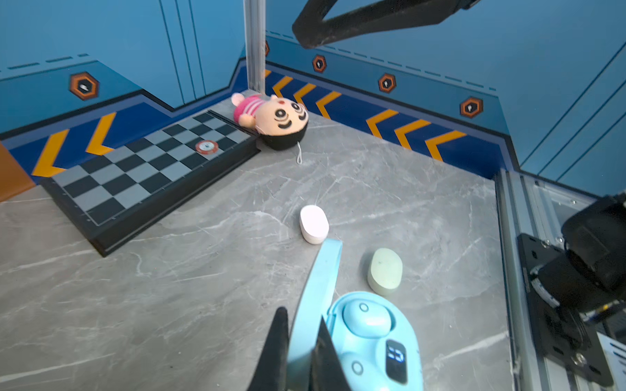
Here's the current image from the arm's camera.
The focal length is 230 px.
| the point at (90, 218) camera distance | 29.2 cm |
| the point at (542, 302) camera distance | 34.7 cm |
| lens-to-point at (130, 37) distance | 41.8 cm |
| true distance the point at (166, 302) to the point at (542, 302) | 49.8 cm |
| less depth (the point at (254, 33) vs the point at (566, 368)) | the point at (566, 368) |
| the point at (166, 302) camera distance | 27.4 cm |
